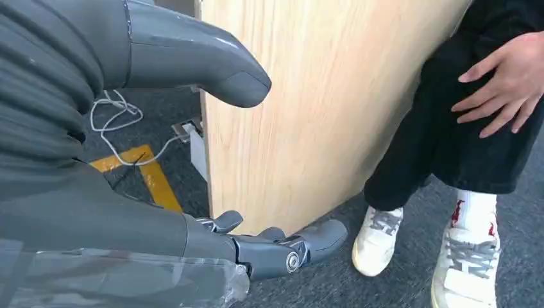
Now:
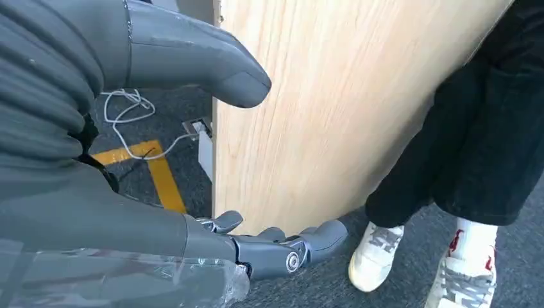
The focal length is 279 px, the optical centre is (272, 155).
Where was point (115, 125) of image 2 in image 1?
[103, 133]
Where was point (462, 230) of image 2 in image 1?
[463, 201]
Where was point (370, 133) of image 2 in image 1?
[362, 115]
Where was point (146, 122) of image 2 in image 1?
[135, 128]
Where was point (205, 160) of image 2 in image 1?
[198, 160]
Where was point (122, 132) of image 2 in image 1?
[110, 140]
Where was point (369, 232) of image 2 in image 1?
[369, 217]
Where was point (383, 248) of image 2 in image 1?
[385, 231]
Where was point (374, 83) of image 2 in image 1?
[362, 63]
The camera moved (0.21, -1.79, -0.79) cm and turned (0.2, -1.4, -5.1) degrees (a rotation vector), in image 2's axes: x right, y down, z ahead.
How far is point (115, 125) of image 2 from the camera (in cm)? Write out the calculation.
Same point in image 1: (103, 133)
Lens distortion: small
Without the rotation = (103, 133) rotated by (-0.2, 1.4, 5.1) degrees = (115, 120)
Parallax in y = 120 - 125 = -5 px, too small to triangulate
Estimated depth ≈ 105.1 cm
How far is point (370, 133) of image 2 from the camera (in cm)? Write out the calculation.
Same point in image 1: (362, 115)
Lens distortion: small
Without the rotation = (362, 115) rotated by (-0.2, 1.4, 5.1) degrees = (373, 124)
Parallax in y = 124 - 133 = -9 px, too small to triangulate
Estimated depth ≈ 61.9 cm
